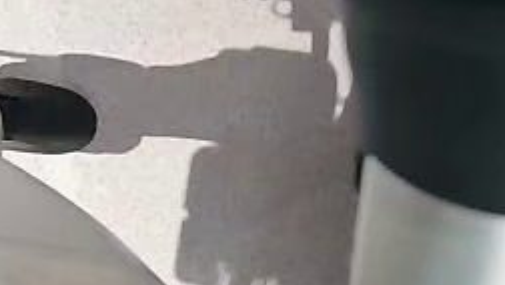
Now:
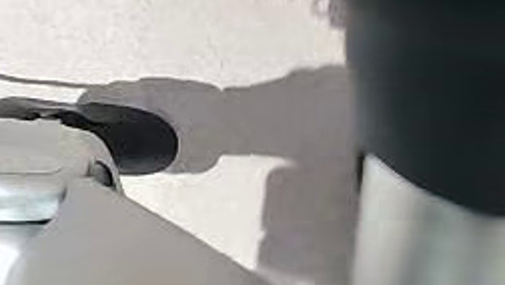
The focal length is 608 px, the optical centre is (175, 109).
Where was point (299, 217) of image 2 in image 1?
[221, 199]
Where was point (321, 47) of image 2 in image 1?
[247, 29]
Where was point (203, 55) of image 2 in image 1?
[126, 32]
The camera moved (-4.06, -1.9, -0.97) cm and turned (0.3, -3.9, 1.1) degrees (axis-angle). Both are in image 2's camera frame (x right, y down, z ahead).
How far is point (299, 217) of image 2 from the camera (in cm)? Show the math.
Same point in image 1: (221, 199)
Lens distortion: small
Without the rotation = (221, 199) rotated by (-0.3, 3.9, -1.1) degrees = (265, 202)
Parallax in x = 265 - 299 = -34 px
Pixels from centre = 265 - 175 = 90 px
Depth = (focal length * move right - pixels from centre * move ahead) / parallax = (608 * (-4.06) - 90 * (-0.97)) / (-34) = (-2468.48 - (-87.3)) / (-34) = -2381.18 / (-34) = 70.0 cm
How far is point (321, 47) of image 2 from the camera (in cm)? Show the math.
Same point in image 1: (247, 29)
Lens distortion: small
Without the rotation = (247, 29) rotated by (-0.3, 3.9, -1.1) degrees = (288, 30)
Parallax in x = 288 - 321 = -33 px
Pixels from centre = 288 - 175 = 113 px
Depth = (focal length * move right - pixels from centre * move ahead) / parallax = (608 * (-4.06) - 113 * (-0.97)) / (-33) = (-2468.48 - (-109.61)) / (-33) = -2358.87 / (-33) = 71.5 cm
